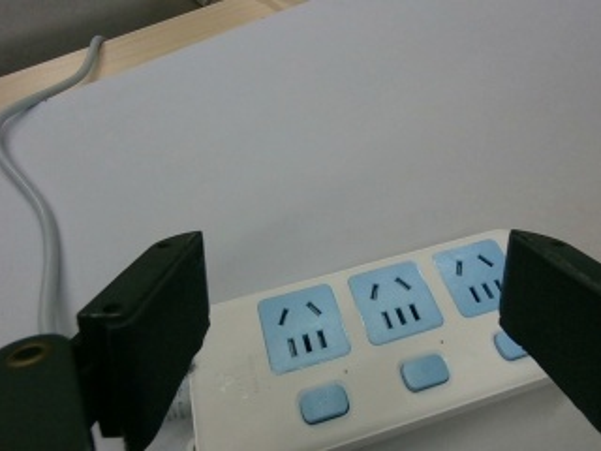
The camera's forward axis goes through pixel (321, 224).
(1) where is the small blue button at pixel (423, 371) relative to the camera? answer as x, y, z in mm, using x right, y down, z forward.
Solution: (41, 59, 163)
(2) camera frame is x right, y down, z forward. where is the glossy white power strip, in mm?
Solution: (-29, 68, 159)
